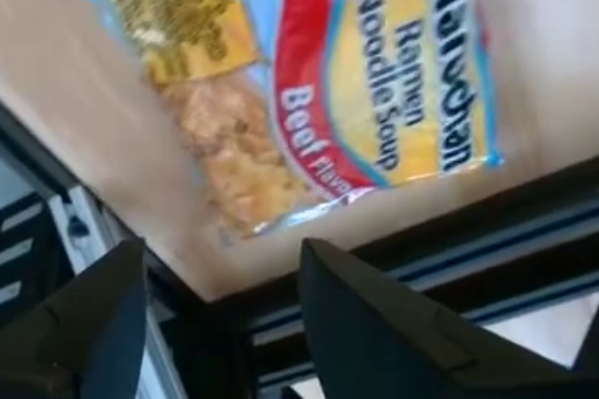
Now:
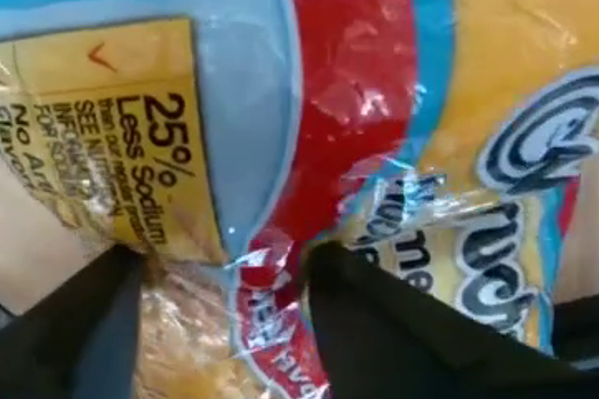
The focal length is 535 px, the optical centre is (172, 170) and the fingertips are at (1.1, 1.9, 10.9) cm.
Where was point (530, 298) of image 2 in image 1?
[474, 98]
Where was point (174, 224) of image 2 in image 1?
[229, 38]
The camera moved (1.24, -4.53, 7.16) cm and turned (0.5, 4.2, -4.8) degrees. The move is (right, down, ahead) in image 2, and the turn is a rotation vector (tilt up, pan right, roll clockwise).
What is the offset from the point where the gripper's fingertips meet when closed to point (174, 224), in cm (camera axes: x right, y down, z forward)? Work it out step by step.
In image 1: (229, 38)
Lens distortion: small
Without the rotation = (229, 38) rotated by (-0.5, -4.2, 4.8) degrees = (200, 47)
Disparity in y = 47 - 224 = -177 px
Pixels from centre = 47 - 170 = -123 px
Depth = (focal length * move down - pixels from centre * move ahead) / disparity = (535 * (-4.53) - (-123) * 7.16) / (-177) = (-2423.55 - (-880.68)) / (-177) = -1542.87 / (-177) = 8.7 cm
Right of the camera = (x - centre x) * depth / focal length = (174 - 172) * 8.7 / 535 = 0.0 cm
Down from the camera = (y - centre y) * depth / focal length = (224 - 170) * 8.7 / 535 = 0.9 cm
From the fingertips = (right, down, depth) - fingertips = (0.0, 0.9, 8.7) - (1.1, 1.9, 10.9) = (-1.1, -1.0, -2.2) cm
Between the fingers? maybe
